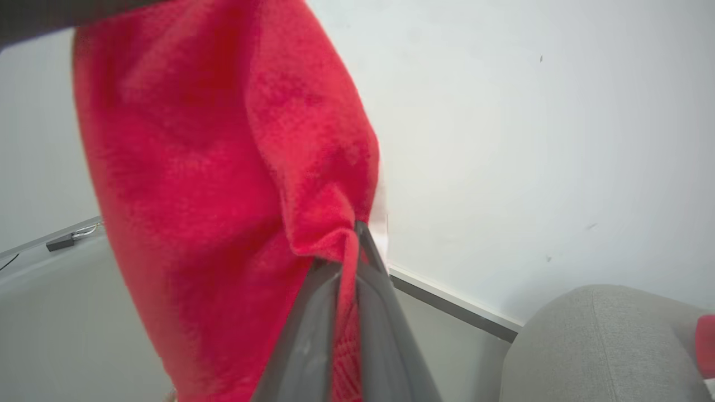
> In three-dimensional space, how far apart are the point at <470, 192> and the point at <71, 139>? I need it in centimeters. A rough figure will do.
Around 100 centimeters.
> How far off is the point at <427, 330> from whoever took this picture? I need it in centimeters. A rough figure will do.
Around 65 centimeters.
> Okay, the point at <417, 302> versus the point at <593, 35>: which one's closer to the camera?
The point at <593, 35>.
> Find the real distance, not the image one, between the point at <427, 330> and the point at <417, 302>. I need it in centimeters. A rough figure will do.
Around 8 centimeters.
